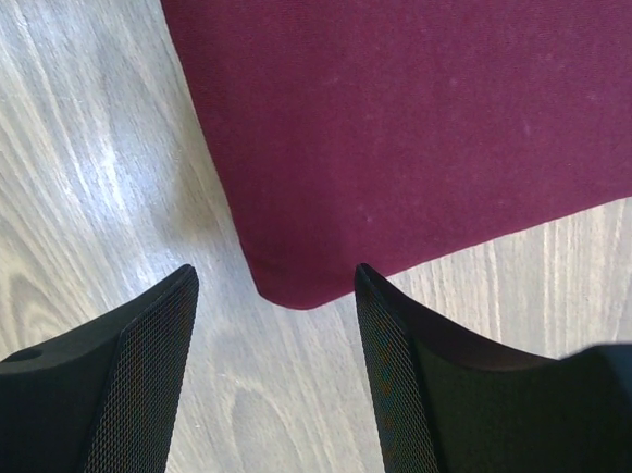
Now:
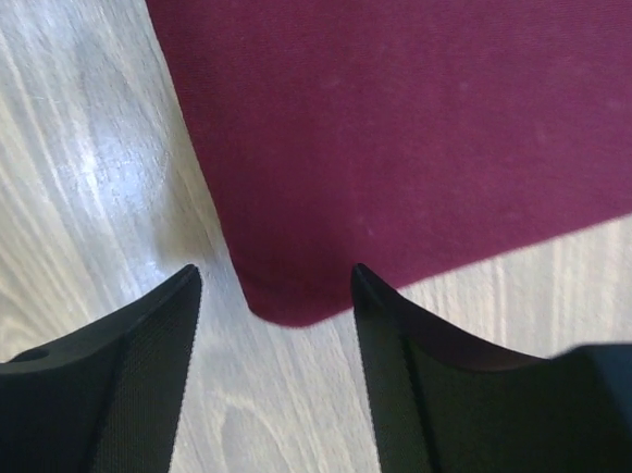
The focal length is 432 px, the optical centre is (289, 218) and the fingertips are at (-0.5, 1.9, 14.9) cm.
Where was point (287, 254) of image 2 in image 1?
[292, 240]
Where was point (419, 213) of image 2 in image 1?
[414, 201]
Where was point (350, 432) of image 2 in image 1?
[354, 413]
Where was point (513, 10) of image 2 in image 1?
[497, 12]
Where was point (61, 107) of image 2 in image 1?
[84, 106]
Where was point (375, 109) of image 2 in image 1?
[372, 104]
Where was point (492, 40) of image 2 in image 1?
[478, 40]
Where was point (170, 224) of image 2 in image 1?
[183, 214]
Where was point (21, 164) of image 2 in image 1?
[46, 159]
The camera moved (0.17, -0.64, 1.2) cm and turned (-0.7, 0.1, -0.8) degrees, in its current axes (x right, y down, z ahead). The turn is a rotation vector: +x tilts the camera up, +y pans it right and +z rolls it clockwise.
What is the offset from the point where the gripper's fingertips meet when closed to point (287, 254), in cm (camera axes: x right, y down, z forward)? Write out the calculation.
In image 1: (292, 240)
Lens distortion: small
Without the rotation = (292, 240) rotated by (0.7, -0.1, 0.8) degrees = (291, 235)
Parallax in y = 235 − 254 = -19 px
Pixels from centre = 235 − 218 = 17 px
Depth = (focal length × move down − pixels from centre × move ahead) ÷ parallax = (432 × (-0.64) − 17 × 1.2) ÷ (-19) = (-276.48 − 20.4) ÷ (-19) = -296.88 ÷ (-19) = 15.6 cm
Right of the camera = (x − centre x) × depth ÷ focal length = (287 − 289) × 15.6 ÷ 432 = -0.1 cm
Down from the camera = (y − centre y) × depth ÷ focal length = (254 − 218) × 15.6 ÷ 432 = 1.3 cm
Offset = (right, down, depth) − fingertips = (-0.1, 1.3, 15.6) − (-0.5, 1.9, 14.9) = (0.4, -0.6, 0.7) cm
Between the fingers? maybe
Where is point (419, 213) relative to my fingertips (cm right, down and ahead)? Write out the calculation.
In image 1: (414, 201)
Lens distortion: small
Without the rotation = (414, 201) rotated by (0.7, -0.1, 0.8) degrees = (414, 197)
Parallax in y = 197 − 213 = -16 px
Pixels from centre = 197 − 218 = -21 px
Depth = (focal length × move down − pixels from centre × move ahead) ÷ parallax = (432 × (-0.64) − (-21) × 1.2) ÷ (-16) = (-276.48 − (-25.2)) ÷ (-16) = -251.28 ÷ (-16) = 15.7 cm
Right of the camera = (x − centre x) × depth ÷ focal length = (419 − 289) × 15.7 ÷ 432 = 4.7 cm
Down from the camera = (y − centre y) × depth ÷ focal length = (213 − 218) × 15.7 ÷ 432 = -0.2 cm
Offset = (right, down, depth) − fingertips = (4.7, -0.2, 15.7) − (-0.5, 1.9, 14.9) = (5.2, -2.1, 0.8) cm
Between the fingers? no
